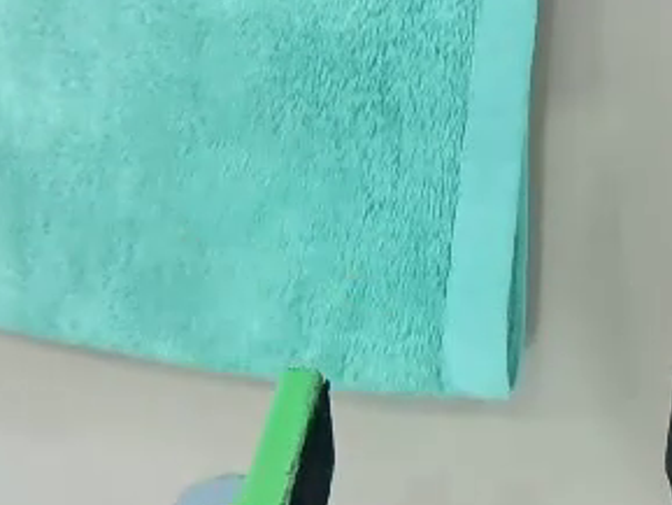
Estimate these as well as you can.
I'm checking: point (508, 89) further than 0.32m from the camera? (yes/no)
No
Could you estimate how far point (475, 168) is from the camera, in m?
0.243m
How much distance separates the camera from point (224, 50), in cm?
26.4cm
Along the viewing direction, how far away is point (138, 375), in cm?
30.7cm
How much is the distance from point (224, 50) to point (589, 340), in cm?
14.7cm
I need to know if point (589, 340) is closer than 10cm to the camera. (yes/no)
No
